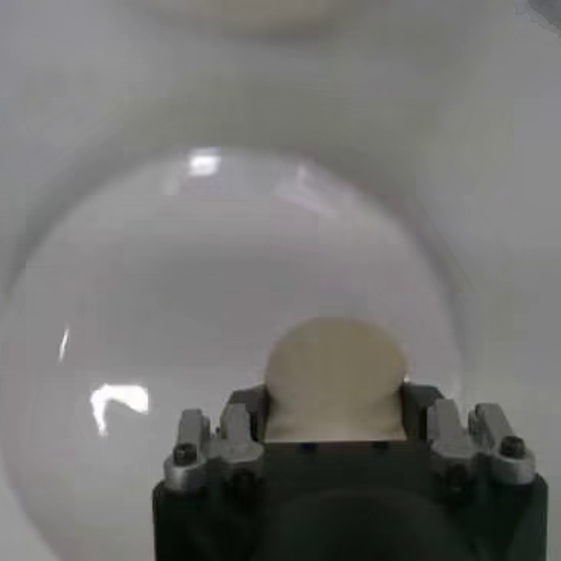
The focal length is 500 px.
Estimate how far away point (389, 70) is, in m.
0.39
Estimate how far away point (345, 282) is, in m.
0.37
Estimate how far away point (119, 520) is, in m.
0.35
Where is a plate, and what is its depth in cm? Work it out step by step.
Location: (137, 351)
Opposite edges: (0, 437), (402, 226)
Size in pixels = sqrt((402 - 0)^2 + (437 - 226)^2) = 454 px
True size ≈ 30.9 cm
Depth = focal length * true size / size in pixels = 500 * 30.9 / 454 = 34.0 cm
